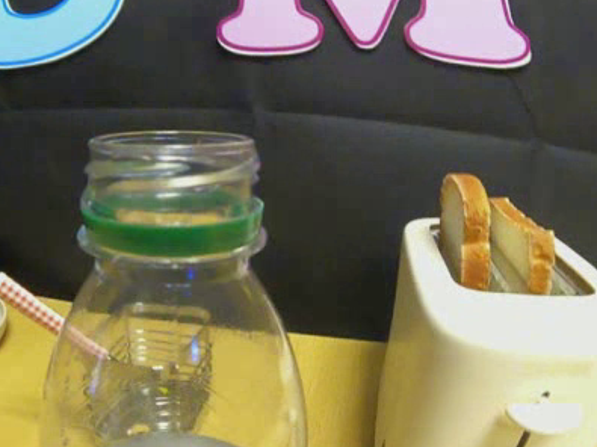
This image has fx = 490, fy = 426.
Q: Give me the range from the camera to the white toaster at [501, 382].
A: around 19.4 cm
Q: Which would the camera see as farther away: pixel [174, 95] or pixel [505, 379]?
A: pixel [174, 95]
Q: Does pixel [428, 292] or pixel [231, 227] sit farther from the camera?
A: pixel [428, 292]
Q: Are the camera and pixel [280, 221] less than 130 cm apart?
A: yes
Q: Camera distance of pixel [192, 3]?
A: around 48.9 cm
